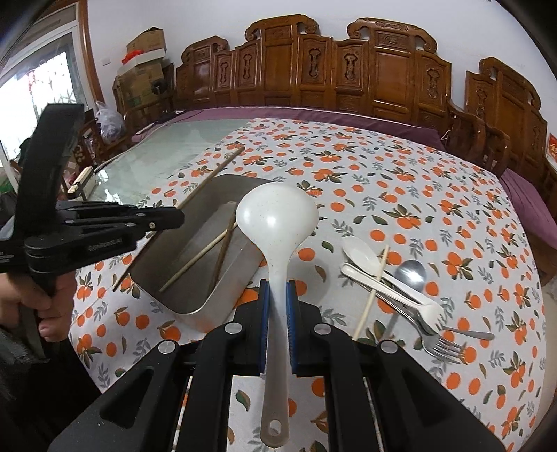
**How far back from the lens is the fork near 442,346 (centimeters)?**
15.9

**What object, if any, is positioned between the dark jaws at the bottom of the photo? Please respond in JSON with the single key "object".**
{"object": "white spoon"}

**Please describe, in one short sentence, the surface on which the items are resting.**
The items rest on a table covered with a patterned cloth.

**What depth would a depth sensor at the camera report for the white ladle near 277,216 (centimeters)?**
12.7

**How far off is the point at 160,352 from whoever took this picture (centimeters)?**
6.0

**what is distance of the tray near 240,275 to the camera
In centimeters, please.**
22.2

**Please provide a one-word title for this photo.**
Utensils

